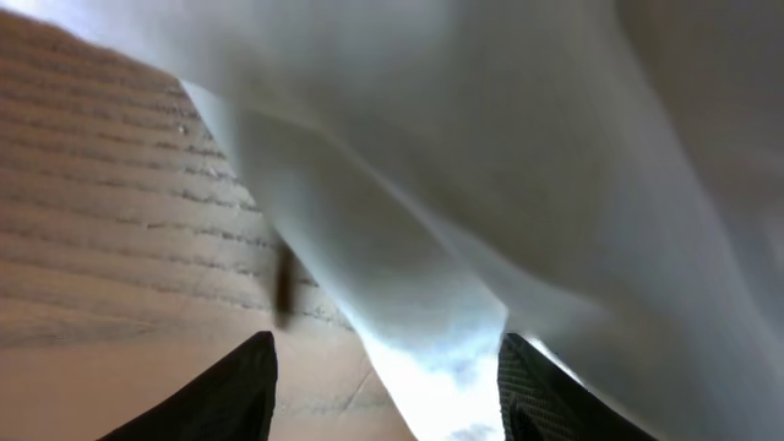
In the wrist camera view, aligning the jaws with the white fabric at column 474, row 165 takes a move of 1.8 cm right and 4.7 cm up.
